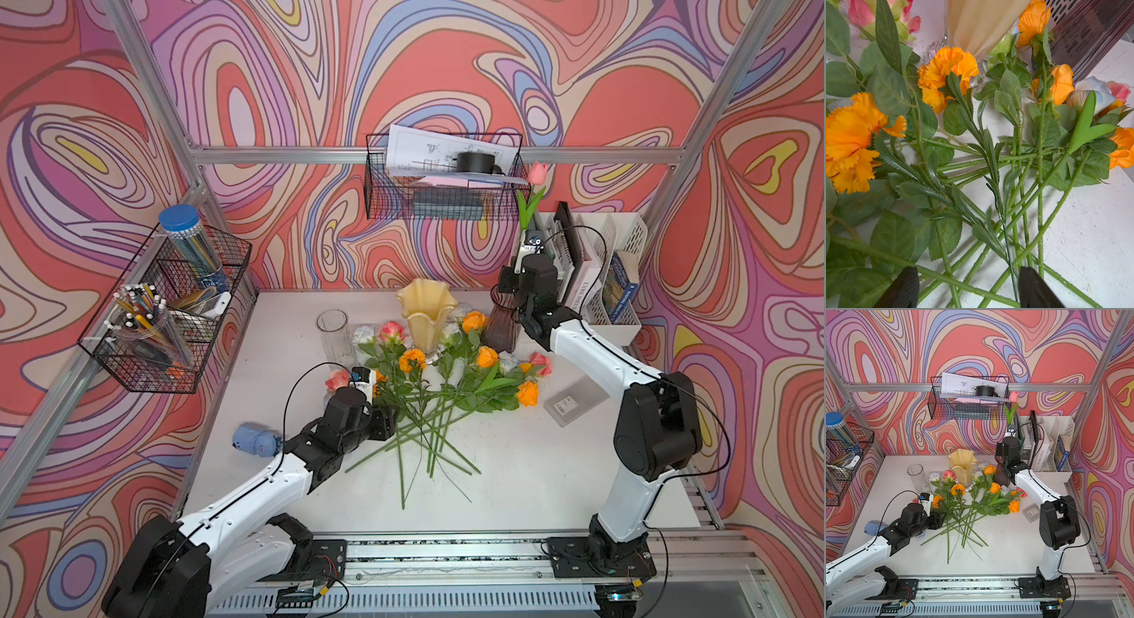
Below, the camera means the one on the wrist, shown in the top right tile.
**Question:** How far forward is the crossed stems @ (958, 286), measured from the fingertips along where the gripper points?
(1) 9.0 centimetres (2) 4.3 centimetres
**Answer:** 2

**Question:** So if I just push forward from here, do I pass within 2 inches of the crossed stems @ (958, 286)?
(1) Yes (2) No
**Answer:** 2

